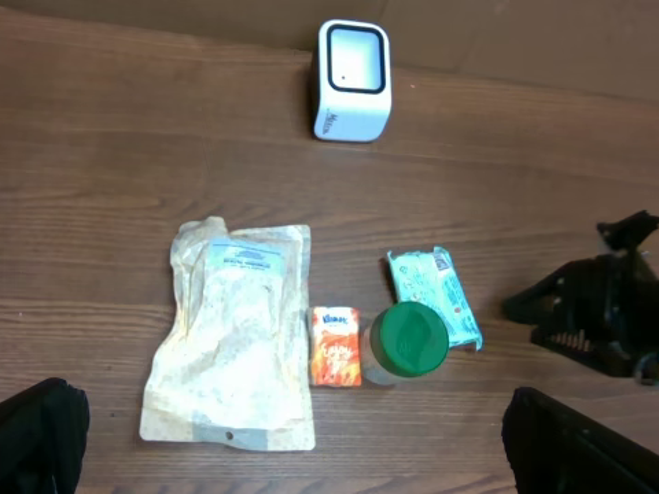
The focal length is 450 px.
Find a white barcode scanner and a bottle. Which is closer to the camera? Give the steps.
White barcode scanner: pixel (352, 55), depth ≈ 52.8 cm
Bottle: pixel (404, 342), depth ≈ 39.2 cm
Compare the depths: 39.2 < 52.8
Closer: bottle
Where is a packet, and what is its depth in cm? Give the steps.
Pixel: (334, 320)
Edges: (334, 307), (336, 385)
Span in pixels = √((336 − 334)² + (385 − 307)²) = 78 px
Real span ≈ 7.5 cm
Depth = focal length × real span / span in pixels = 450 × 7.5 / 78 = 43.3 cm
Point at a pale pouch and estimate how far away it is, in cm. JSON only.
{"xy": [227, 395], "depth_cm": 40.3}
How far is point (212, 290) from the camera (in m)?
0.422
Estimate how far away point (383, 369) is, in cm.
40.6
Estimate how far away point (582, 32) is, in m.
0.604
